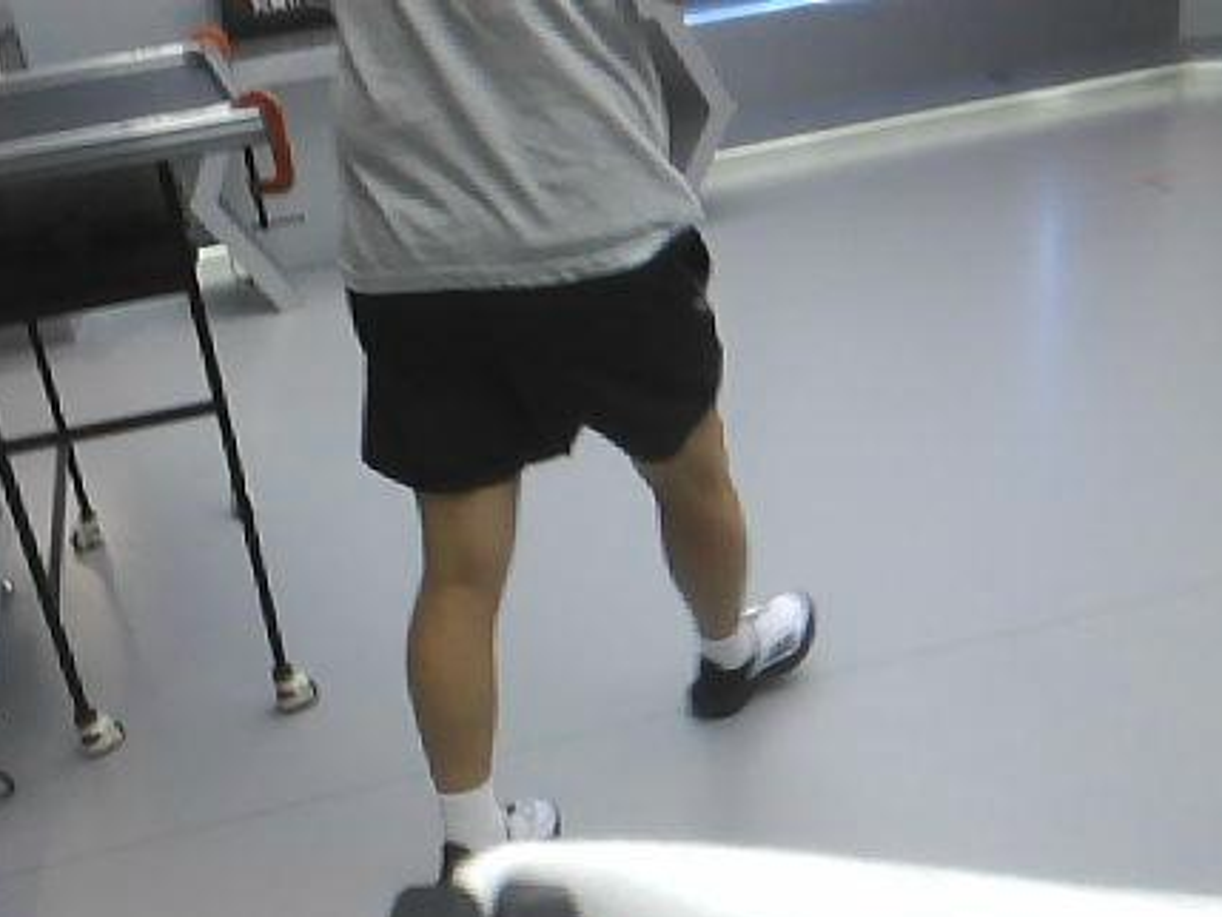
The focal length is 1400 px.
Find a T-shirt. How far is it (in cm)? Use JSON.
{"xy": [502, 126], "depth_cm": 126.0}
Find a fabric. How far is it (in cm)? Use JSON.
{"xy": [488, 383], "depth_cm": 134.3}
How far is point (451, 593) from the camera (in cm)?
145.2
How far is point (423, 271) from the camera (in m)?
1.30
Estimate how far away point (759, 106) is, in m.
4.34
